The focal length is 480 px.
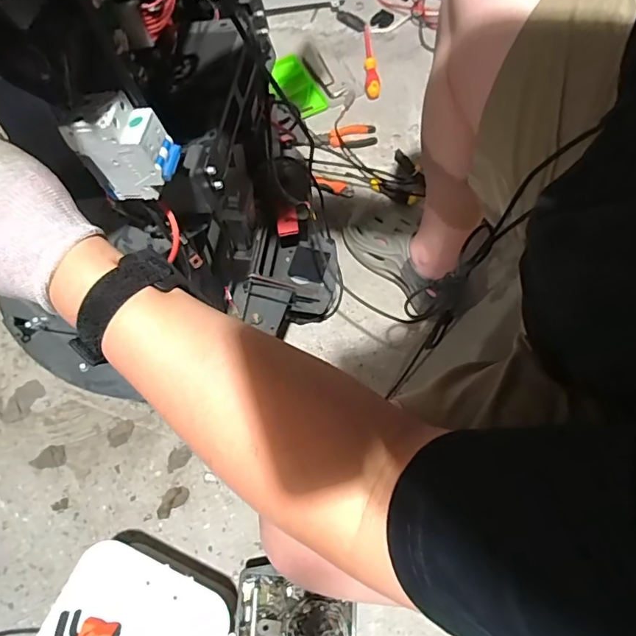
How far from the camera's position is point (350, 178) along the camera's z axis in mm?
1092

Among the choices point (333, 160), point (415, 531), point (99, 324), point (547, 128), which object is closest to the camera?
point (415, 531)

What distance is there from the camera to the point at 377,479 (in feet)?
0.763

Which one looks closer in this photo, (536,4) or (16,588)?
(536,4)

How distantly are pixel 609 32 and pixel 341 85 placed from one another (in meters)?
0.798

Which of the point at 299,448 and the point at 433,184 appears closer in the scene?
the point at 299,448

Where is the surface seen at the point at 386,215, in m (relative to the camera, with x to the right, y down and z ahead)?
(0.131, -0.195, 0.978)

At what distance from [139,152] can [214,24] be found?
0.902ft

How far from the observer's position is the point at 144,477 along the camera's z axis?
2.643 ft

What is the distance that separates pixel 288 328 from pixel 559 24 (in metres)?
0.594

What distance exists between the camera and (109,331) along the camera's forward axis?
0.889 ft

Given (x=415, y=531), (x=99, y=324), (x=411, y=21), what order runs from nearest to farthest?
(x=415, y=531) → (x=99, y=324) → (x=411, y=21)

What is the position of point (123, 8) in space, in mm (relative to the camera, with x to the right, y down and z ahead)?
(-177, -276, 454)

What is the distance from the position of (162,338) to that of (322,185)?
0.873m

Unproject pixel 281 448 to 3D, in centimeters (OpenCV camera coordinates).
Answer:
(-1.9, 6.7, 23.9)

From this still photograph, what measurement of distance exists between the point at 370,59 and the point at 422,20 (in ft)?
0.680

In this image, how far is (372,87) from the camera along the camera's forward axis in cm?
119.7

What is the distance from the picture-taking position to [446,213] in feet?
2.460

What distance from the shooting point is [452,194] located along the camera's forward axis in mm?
734

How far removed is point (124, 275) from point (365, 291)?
73.1 cm

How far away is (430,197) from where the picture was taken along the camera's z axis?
73.9 cm

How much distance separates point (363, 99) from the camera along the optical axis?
119.4 centimetres

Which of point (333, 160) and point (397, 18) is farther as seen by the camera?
point (397, 18)
